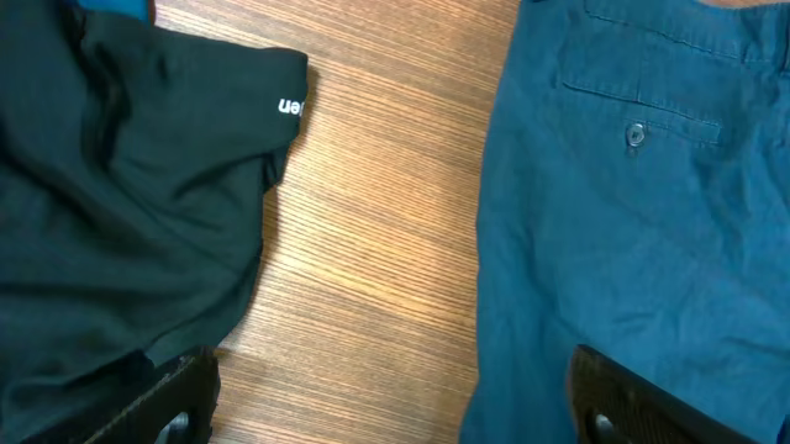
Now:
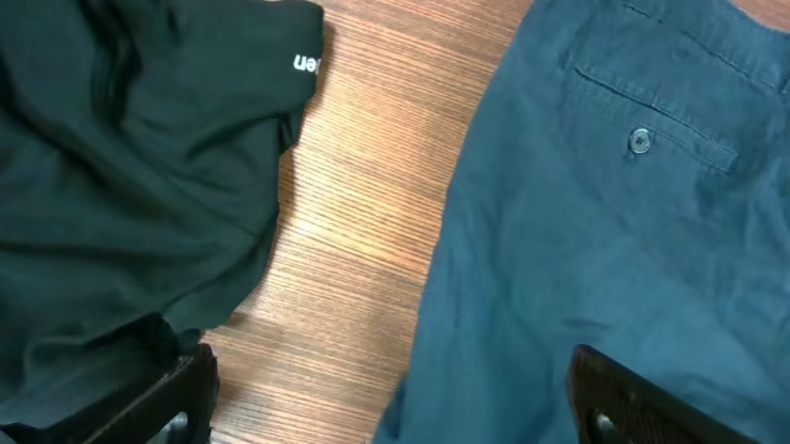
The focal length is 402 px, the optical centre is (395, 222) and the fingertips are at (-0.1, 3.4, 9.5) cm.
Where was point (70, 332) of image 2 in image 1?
[51, 372]
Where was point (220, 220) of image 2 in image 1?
[204, 257]
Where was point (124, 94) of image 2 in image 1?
[113, 136]
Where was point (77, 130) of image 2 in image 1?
[65, 170]
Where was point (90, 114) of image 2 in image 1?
[80, 155]
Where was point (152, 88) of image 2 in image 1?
[141, 130]
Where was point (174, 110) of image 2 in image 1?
[162, 151]
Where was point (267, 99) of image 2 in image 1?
[252, 139]
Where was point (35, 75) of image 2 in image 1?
[26, 119]
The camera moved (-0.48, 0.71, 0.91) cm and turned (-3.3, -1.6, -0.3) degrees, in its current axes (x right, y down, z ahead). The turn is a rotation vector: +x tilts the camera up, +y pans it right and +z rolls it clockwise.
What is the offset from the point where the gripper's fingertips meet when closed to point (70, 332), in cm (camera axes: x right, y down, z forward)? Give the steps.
Same point in image 1: (51, 372)
Lens distortion: small
Corrected for the turn = (51, 372) rotated by (3.3, 1.6, 0.3) degrees = (76, 341)
Shift in y = 341 - 332 = 9 px, too small to triangulate
Depth by eye ≈ 18.7 cm
Right of the camera ≈ -15.3 cm
Down from the camera ≈ 5.2 cm
Offset = (right, down, depth) - fingertips = (-15.3, 5.2, 18.7) - (-0.1, 3.4, 9.5) = (-15.2, 1.8, 9.2) cm
If I closed now, would that point be between the fingertips? no
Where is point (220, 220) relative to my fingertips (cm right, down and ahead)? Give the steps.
Same point in image 1: (204, 257)
Lens distortion: small
Corrected for the turn = (204, 257) rotated by (3.3, 1.6, 0.3) degrees = (218, 233)
Shift in y = 233 - 220 = 13 px
Pixels from centre = 233 - 222 = 11 px
Depth = (focal length · move down - pixels from centre · move ahead) / shift = (402 · 0.71 - 11 · 0.91) / 13 = (285.42 - 10.01) / 13 = 275.41 / 13 = 21.2 cm
Right of the camera = (x - centre x) · depth / focal length = (220 - 395) · 21.2 / 402 = -9.2 cm
Down from the camera = (y - centre y) · depth / focal length = (220 - 222) · 21.2 / 402 = -0.1 cm
Offset = (right, down, depth) - fingertips = (-9.2, -0.1, 21.2) - (-0.1, 3.4, 9.5) = (-9.1, -3.5, 11.7) cm
If I closed now, would that point be between the fingertips? no
